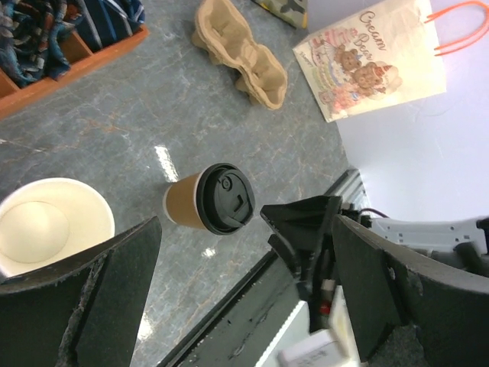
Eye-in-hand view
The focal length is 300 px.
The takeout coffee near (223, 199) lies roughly 0.202 meters from the fingertips.
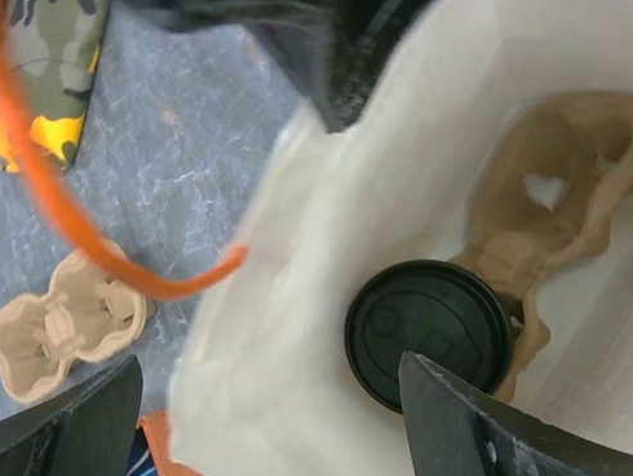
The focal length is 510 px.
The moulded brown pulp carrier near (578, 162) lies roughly 0.288 meters from the fingertips.
